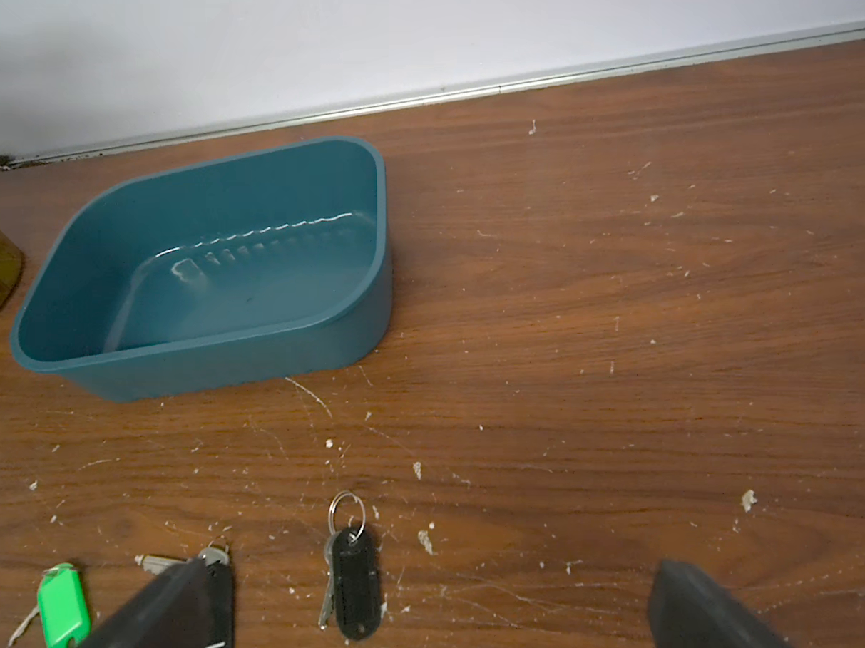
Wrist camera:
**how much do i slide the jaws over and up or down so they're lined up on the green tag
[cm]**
19.6 left; 17.0 down

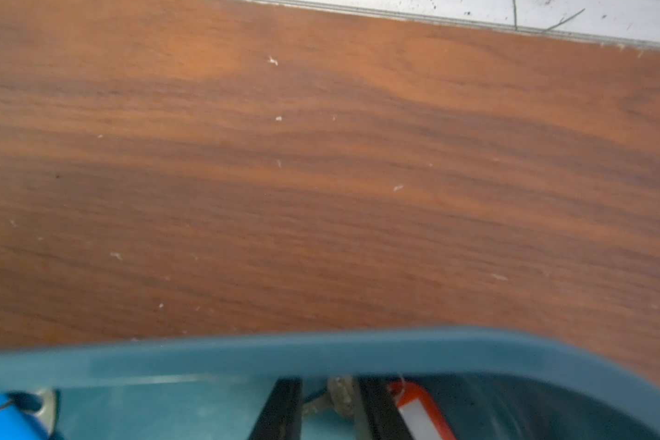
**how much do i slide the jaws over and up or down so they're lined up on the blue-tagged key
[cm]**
11.2 left; 3.0 down

